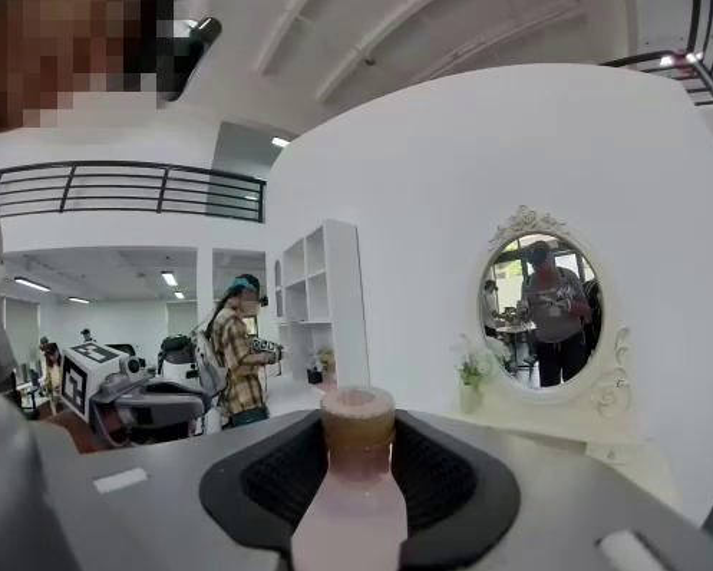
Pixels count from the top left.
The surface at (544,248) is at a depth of 61.8 centimeters.
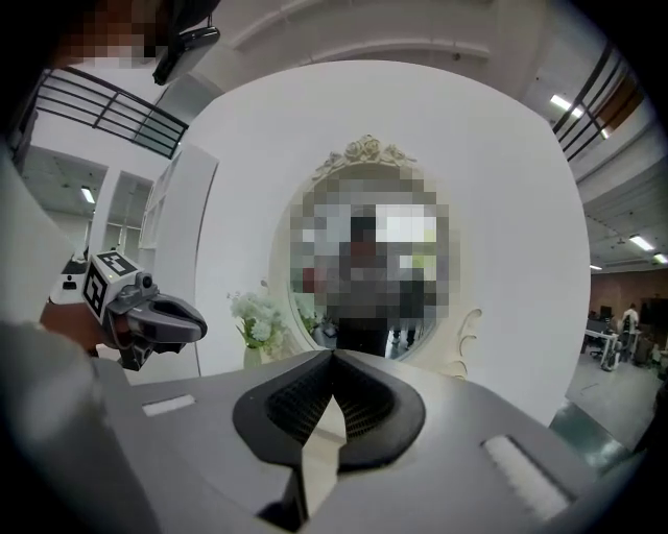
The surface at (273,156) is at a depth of 61.1 centimeters.
